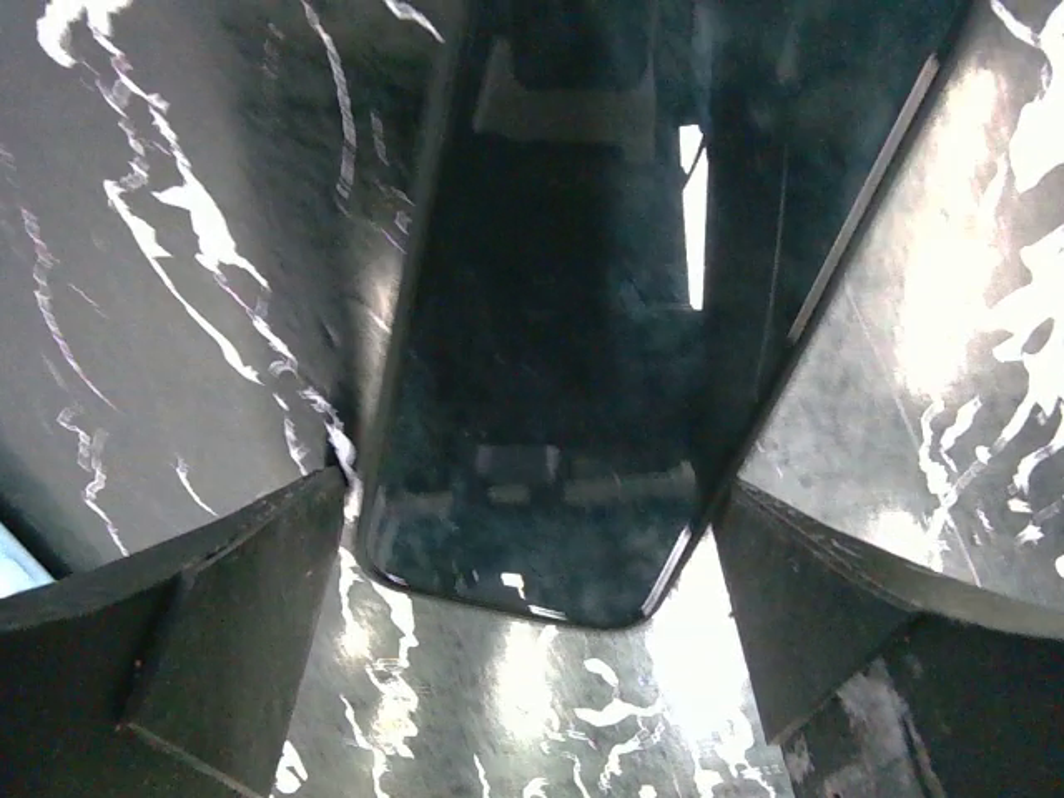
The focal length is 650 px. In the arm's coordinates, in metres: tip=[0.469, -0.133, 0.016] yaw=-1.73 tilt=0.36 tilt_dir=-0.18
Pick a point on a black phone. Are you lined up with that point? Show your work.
Black phone: pixel (625, 256)
Going straight down, the gripper lands at: (526, 488)
Gap right in the picture: about 0.019 m
Gap up in the picture: about 0.055 m
Picture right, in the arm's axes = (cos(yaw), sin(yaw)) = (cos(-1.73), sin(-1.73)) = (-0.159, -0.987)
Picture up, in the arm's axes = (-sin(yaw), cos(yaw)) = (0.987, -0.159)
Move = gap right * picture right + gap up * picture up = 0.019 * (-0.159, -0.987) + 0.055 * (0.987, -0.159) = (0.051, -0.027) m
Goal = tip + move = (0.469, -0.133) + (0.051, -0.027) = (0.520, -0.160) m
Distance to move = sqrt(0.051^2 + (-0.027)^2) = 0.058 m
Lined up (within 0.02 m)? 0.058 >= 0.02, so no
